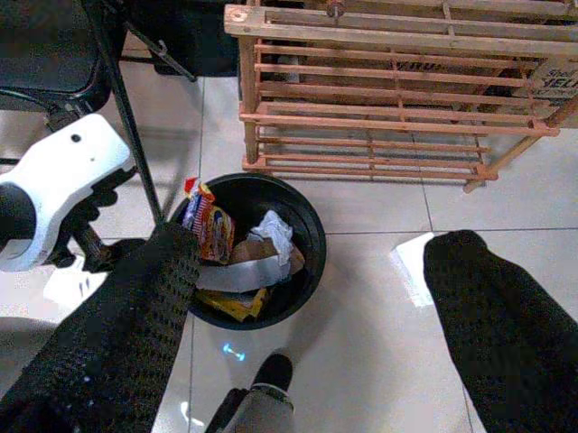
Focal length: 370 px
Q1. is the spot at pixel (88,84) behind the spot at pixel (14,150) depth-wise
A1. no

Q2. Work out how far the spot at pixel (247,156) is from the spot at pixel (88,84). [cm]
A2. 30 centimetres

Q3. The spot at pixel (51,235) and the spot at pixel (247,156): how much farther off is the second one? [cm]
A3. 52 centimetres

